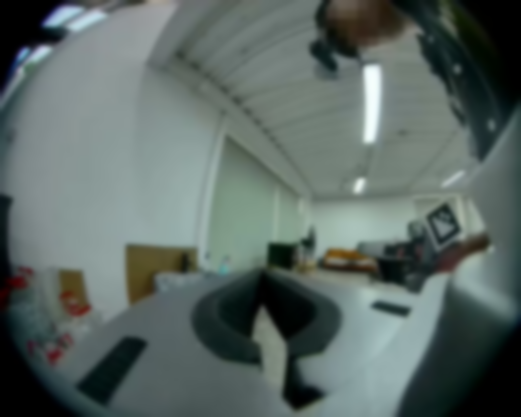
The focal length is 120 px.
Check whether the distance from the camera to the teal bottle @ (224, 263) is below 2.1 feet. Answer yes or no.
no
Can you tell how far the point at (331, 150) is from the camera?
That's 7.1 feet.
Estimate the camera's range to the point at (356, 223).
Its depth is about 12.1 feet.
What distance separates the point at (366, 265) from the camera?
The depth is 9.5 feet.
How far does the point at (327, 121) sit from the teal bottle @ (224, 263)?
roughly 7.4 feet
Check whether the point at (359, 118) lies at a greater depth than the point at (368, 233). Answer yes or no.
no
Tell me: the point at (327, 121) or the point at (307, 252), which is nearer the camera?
Going with the point at (327, 121).
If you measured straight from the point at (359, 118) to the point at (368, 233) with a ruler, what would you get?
Looks like 12.5 feet.
